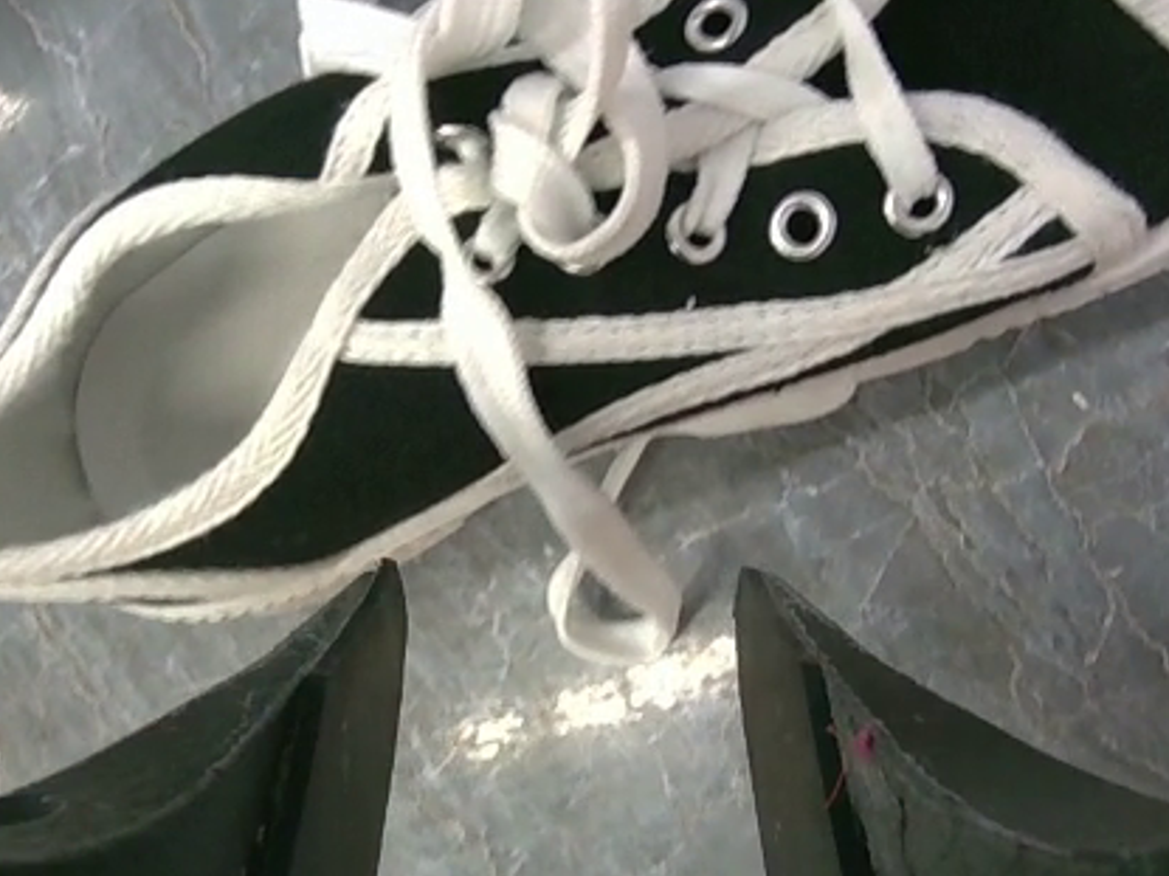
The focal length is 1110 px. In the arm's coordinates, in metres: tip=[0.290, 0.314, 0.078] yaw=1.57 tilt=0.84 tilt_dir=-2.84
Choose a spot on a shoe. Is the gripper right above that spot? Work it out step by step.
Shoe: at (911, 60)
Going straight down, the gripper lands at: (628, 566)
Gap right in the picture ≈ 0.043 m
Gap up in the picture ≈ 0.072 m
Picture right, in the arm's axes = (cos(yaw), sin(yaw)) = (cos(1.57), sin(1.57)) = (0.001, 1.000)
Picture up, in the arm's axes = (-sin(yaw), cos(yaw)) = (-1.000, 0.001)
Move = gap right × picture right + gap up × picture up = 0.043 × (0.001, 1.000) + 0.072 × (-1.000, 0.001) = (-0.072, 0.043) m
Goal = tip + move = (0.290, 0.314) + (-0.072, 0.043) = (0.218, 0.357) m
Length of the move = √((-0.072)² + 0.043²) = 0.084 m
Lined up (within 0.02 m)? 0.084 ≥ 0.02, so no
